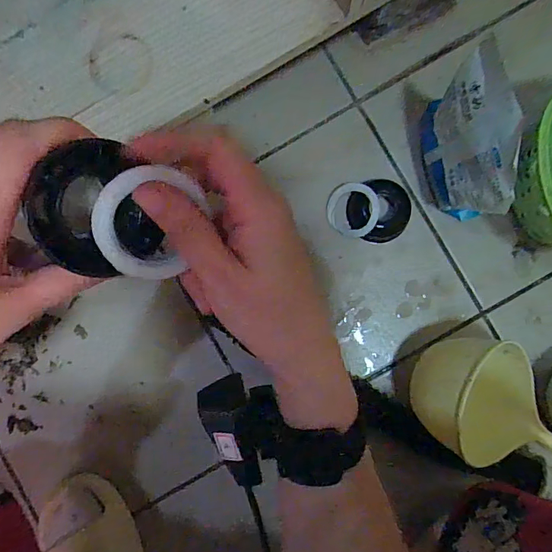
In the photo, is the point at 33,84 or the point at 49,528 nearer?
the point at 33,84

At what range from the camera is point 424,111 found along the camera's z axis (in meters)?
0.544

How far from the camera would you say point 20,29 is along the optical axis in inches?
17.29

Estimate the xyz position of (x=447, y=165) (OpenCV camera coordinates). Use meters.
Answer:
(0.181, -0.116, 0.465)

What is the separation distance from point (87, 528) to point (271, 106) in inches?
21.26

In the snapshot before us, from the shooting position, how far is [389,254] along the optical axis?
541mm

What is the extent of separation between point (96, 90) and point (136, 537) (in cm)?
50.3

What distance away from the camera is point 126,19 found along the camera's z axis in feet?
1.432

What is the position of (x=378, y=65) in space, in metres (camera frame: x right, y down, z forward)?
(0.125, -0.257, 0.541)

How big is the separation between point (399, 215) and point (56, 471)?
52.0 centimetres

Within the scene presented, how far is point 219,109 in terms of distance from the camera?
539 millimetres

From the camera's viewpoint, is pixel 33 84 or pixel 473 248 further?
pixel 473 248

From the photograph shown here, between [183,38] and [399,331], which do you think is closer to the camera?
[183,38]

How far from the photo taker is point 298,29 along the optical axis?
1.406ft

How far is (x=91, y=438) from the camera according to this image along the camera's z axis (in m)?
0.545

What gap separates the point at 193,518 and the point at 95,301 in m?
0.293

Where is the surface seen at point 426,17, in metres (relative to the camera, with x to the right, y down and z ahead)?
(0.185, -0.318, 0.544)

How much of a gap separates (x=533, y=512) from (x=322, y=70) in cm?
52.0

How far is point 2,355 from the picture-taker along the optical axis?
0.546 metres

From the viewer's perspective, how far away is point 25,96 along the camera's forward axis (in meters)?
0.433

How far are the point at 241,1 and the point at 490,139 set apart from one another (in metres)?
0.274
